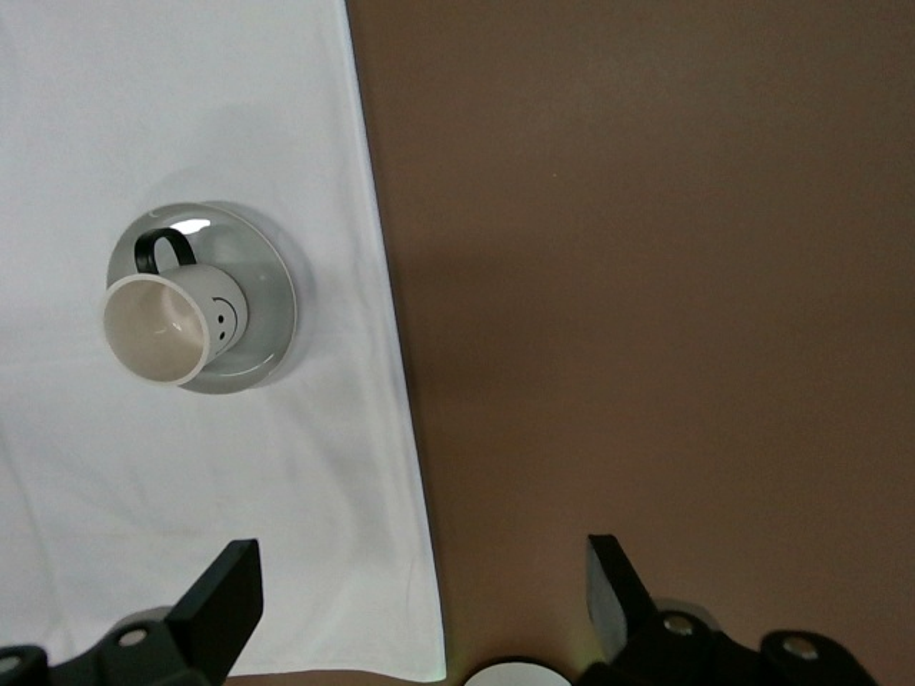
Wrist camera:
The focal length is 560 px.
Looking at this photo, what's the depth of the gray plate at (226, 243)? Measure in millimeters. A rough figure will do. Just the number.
498

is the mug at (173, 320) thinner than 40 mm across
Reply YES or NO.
NO

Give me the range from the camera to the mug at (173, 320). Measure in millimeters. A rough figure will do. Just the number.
506

